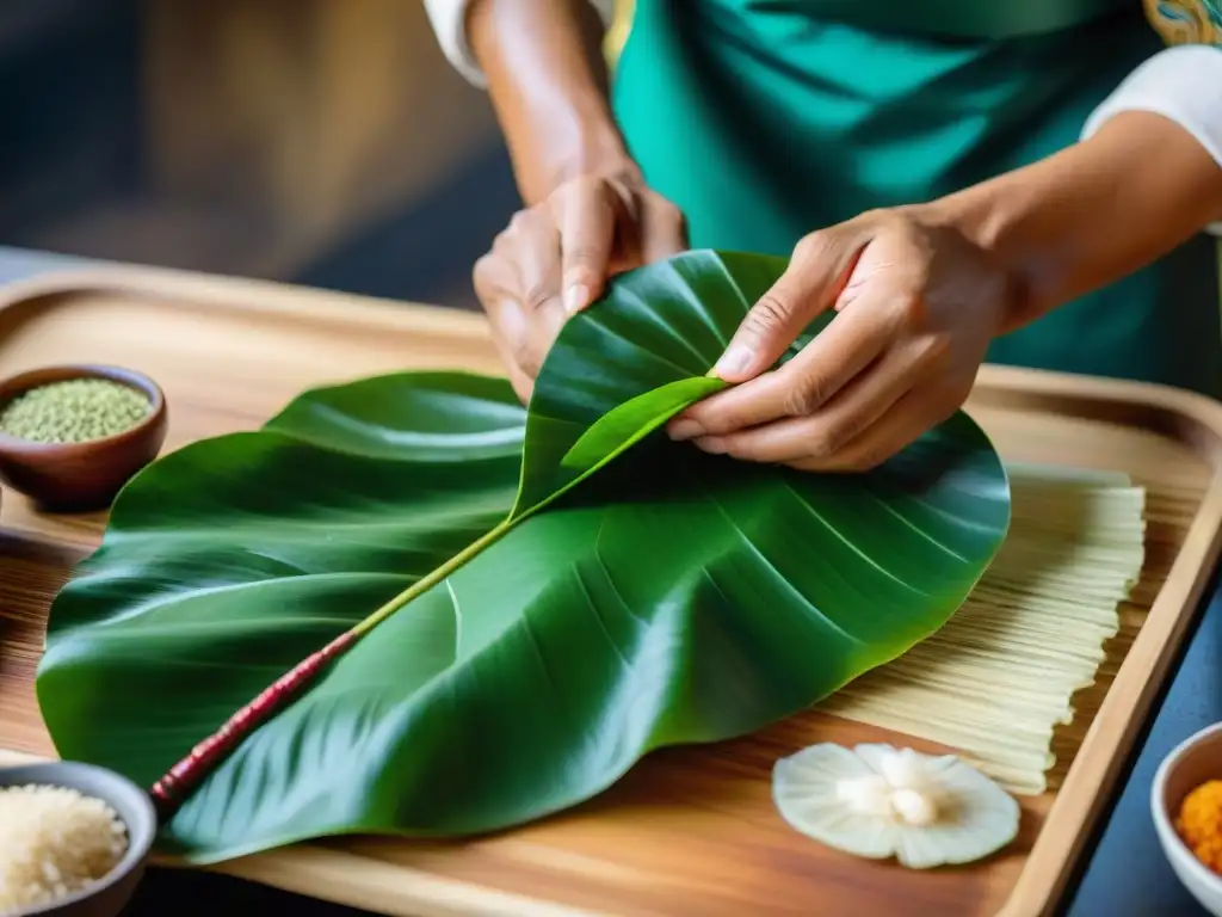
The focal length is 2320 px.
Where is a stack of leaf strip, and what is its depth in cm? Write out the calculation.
Pixel: (1022, 632)
Opposite edges: (944, 743), (1129, 480)
Size in pixels = √((1129 − 944)² + (743 − 480)²) = 322 px
Actual size ≈ 10.7 cm
Distance from the camera = focal length × actual size ÷ size in pixels = 2320 × 10.7 ÷ 322 = 77.1 cm
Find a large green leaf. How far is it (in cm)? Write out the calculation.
Pixel: (522, 604)
Opposite edges: (38, 684), (999, 479)
Size in pixels = √((999 − 38)² + (684 − 479)²) = 983 px
Actual size ≈ 32.5 cm
Distance from the camera = focal length × actual size ÷ size in pixels = 2320 × 32.5 ÷ 983 = 76.7 cm
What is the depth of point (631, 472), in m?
0.82
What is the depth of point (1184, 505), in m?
0.86
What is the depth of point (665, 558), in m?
0.78
